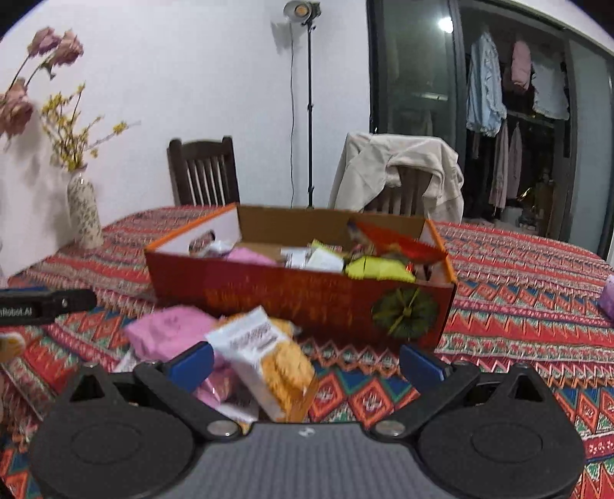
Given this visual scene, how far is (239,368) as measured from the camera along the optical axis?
158 mm

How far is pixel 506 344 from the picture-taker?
9.32 inches

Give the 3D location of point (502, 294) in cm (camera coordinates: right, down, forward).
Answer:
(27.0, 2.3, 32.9)

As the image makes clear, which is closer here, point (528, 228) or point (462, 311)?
point (462, 311)

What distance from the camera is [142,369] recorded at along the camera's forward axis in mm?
79

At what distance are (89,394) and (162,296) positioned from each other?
10.63 inches

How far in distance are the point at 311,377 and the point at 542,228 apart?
13.288 ft

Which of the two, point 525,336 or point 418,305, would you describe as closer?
point 418,305

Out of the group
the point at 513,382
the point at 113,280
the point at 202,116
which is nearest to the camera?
the point at 513,382

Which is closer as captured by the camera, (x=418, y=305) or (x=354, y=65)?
(x=418, y=305)

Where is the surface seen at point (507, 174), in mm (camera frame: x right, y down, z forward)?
(2126, -1096, 2353)

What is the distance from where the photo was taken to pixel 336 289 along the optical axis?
0.24 m

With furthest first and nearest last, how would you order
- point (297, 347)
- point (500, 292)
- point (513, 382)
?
1. point (500, 292)
2. point (297, 347)
3. point (513, 382)

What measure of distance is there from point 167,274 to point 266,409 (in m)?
0.20

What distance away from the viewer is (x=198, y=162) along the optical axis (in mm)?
988

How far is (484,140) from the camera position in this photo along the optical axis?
242.1 centimetres

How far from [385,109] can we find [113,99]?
5.565 ft

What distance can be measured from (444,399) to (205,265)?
247 mm

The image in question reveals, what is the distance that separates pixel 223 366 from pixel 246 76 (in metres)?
1.53

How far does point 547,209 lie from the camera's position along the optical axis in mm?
2610

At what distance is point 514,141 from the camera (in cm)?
219.8

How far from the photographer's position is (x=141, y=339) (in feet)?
0.70

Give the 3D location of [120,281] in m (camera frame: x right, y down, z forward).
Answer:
(-0.288, 0.006, 0.372)
